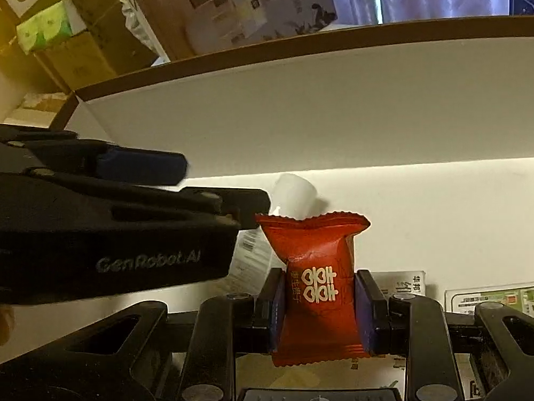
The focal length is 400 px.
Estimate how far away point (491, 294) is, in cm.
18.3
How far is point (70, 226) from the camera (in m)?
0.08
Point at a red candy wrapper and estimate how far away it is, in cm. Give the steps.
Pixel: (316, 284)
Endpoints: (313, 217), (319, 360)
Size in the image = sqrt((319 - 313)**2 + (360 - 217)**2) = 143 px
Actual size ~ 5.2 cm
Depth = focal length * actual size / size in the image = 400 * 5.2 / 143 = 14.5 cm
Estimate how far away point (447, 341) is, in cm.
7.4
